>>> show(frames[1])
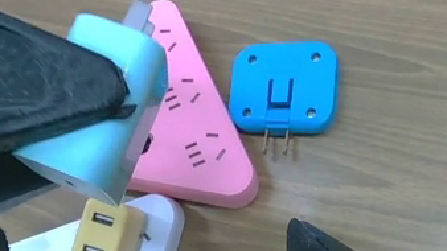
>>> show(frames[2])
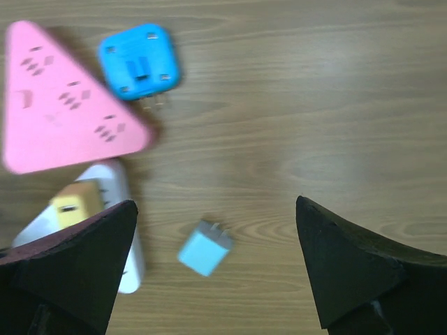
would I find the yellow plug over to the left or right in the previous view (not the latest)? left
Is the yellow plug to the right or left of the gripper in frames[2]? left
